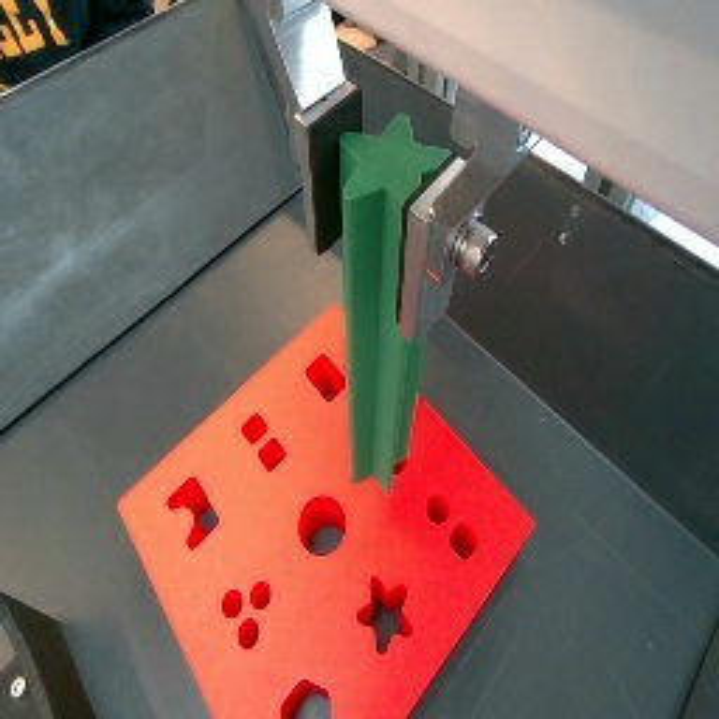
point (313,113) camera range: 13.6 cm.
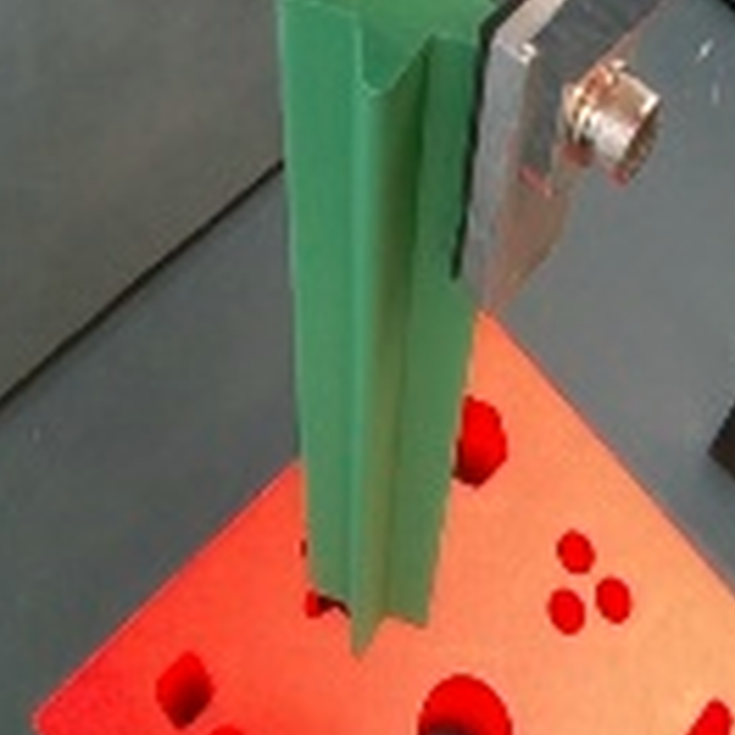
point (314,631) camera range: 33.9 cm.
